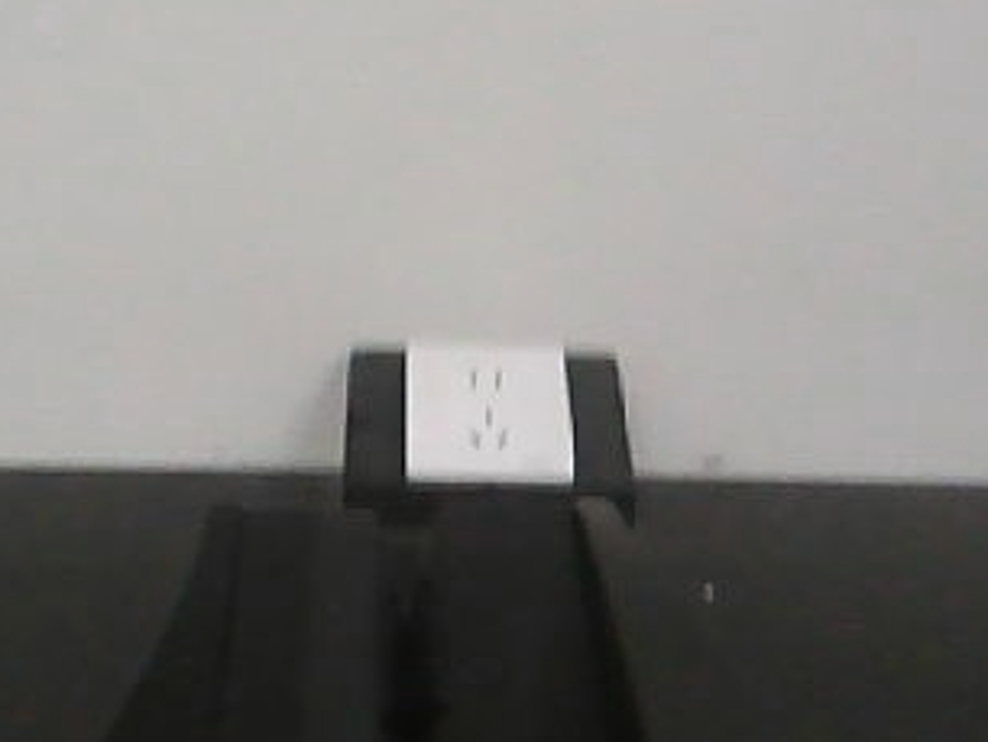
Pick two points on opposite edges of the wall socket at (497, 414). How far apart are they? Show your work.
Physical size ≈ 8.5 cm
Edge pixels: (406, 414), (568, 414)
Apparent size = 568 - 406 = 162 px
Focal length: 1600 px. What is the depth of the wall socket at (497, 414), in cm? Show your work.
Depth = focal length · physical size / apparent size = 1600 · 8.5 / 162 = 84.0 cm
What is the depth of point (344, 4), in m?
0.85
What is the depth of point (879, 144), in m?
0.87
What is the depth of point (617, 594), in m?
0.10
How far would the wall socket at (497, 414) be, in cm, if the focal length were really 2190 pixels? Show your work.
Depth = focal length · physical size / apparent size = 2190 · 8.5 / 162 = 114.9 cm
